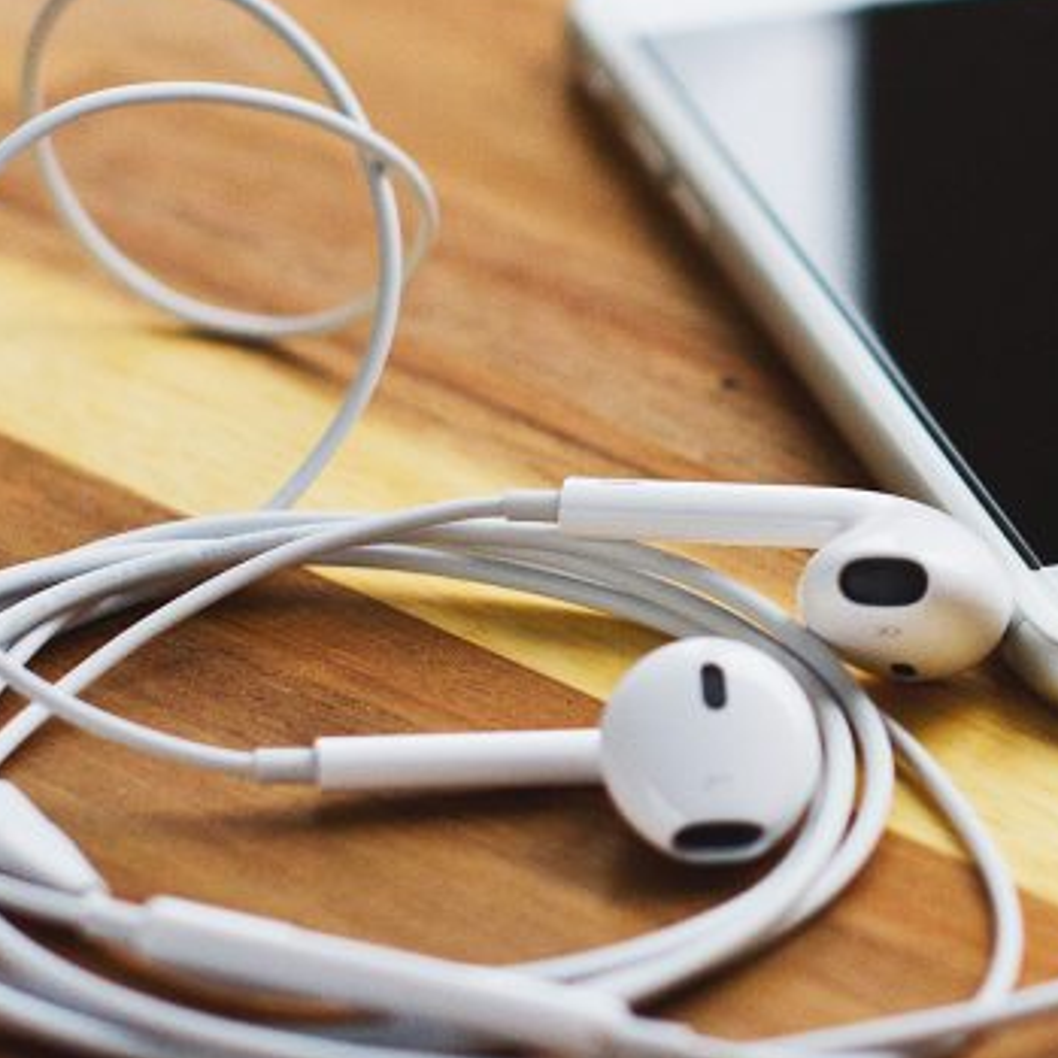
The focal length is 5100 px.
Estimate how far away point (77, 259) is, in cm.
45.6
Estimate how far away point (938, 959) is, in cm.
37.6
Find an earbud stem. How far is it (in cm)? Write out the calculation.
Position in the image: (710, 510)
Edges: (553, 510), (904, 504)
Apparent span = √((904 - 553)² + (510 - 504)²) = 351 px
True span ≈ 2.8 cm
Distance from the camera = focal length × true span / apparent span = 5100 × 2.8 / 351 = 40.7 cm
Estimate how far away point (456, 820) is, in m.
0.386
